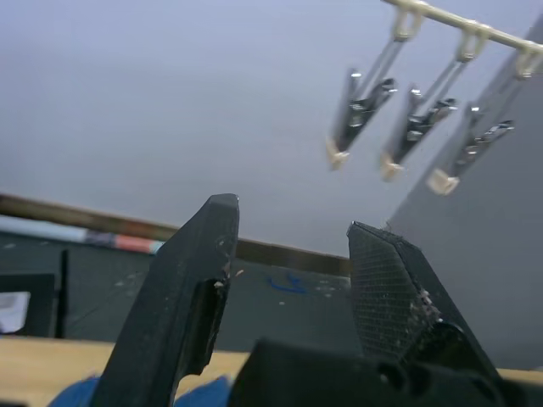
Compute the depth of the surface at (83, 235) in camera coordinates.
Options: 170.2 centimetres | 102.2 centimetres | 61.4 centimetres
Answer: 102.2 centimetres
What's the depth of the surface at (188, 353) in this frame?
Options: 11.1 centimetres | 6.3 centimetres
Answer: 6.3 centimetres
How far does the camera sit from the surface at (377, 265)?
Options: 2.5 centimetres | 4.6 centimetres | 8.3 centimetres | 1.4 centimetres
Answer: 8.3 centimetres
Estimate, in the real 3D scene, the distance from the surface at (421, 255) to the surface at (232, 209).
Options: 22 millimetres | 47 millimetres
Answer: 47 millimetres
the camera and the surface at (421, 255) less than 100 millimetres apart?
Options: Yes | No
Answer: Yes
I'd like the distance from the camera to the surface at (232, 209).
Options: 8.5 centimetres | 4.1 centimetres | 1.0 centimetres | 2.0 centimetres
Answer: 8.5 centimetres
